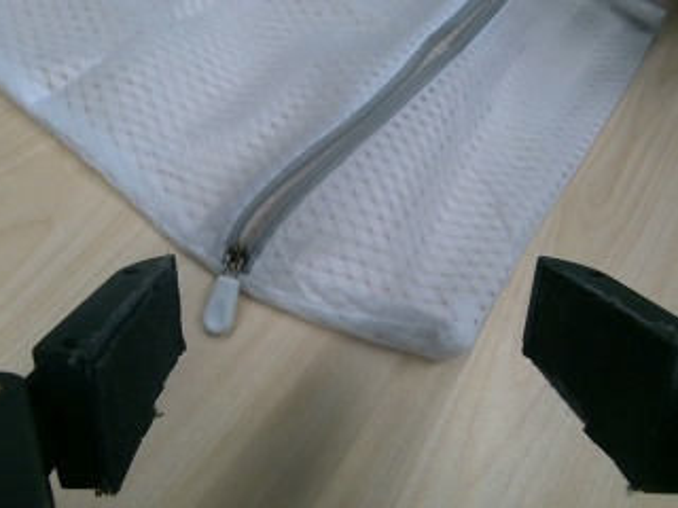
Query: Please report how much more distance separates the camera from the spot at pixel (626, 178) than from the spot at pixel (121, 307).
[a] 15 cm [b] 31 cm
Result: [a] 15 cm
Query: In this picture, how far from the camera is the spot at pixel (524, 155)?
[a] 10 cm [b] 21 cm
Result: [b] 21 cm
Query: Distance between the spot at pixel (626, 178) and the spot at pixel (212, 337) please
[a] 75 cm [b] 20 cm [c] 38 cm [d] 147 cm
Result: [b] 20 cm
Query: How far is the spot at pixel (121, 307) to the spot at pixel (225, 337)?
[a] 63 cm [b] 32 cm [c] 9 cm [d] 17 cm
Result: [c] 9 cm
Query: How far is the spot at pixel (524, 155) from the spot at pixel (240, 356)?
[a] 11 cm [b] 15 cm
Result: [b] 15 cm
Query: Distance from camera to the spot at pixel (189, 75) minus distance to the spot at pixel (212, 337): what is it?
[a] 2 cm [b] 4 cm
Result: [b] 4 cm
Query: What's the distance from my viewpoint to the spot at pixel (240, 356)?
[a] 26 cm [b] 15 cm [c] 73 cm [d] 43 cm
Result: [b] 15 cm
